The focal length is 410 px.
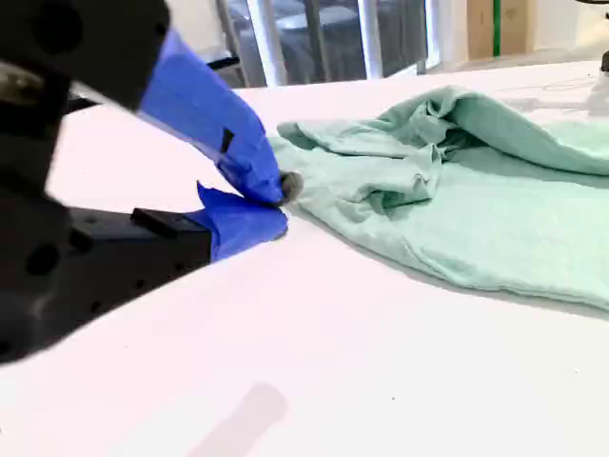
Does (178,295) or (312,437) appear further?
(178,295)

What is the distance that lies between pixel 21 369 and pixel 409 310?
0.548ft

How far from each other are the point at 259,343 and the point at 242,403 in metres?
0.030

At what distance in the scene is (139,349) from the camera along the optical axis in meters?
0.178

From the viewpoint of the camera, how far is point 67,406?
0.155m

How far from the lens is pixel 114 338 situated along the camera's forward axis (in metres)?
0.188

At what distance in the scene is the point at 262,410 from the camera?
5.41 inches

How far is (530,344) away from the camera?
0.145 m

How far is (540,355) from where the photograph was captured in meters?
0.140

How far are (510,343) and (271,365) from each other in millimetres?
87

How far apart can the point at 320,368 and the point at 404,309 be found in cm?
4.5

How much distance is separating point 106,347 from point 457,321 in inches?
5.92

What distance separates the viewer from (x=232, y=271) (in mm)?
226

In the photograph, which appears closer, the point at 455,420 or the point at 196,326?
the point at 455,420

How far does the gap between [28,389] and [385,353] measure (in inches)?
5.61

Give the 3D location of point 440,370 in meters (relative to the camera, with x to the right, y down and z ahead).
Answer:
(0.039, 0.056, 0.140)

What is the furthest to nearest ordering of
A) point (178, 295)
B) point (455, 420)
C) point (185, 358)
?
point (178, 295)
point (185, 358)
point (455, 420)

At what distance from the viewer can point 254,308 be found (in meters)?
0.191

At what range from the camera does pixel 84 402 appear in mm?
156

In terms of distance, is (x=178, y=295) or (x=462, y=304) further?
(x=178, y=295)

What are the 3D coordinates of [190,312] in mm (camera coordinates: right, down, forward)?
(-64, 49, 197)

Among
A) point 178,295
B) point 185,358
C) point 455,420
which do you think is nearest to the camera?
point 455,420

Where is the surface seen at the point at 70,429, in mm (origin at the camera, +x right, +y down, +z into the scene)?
(-88, 79, 145)
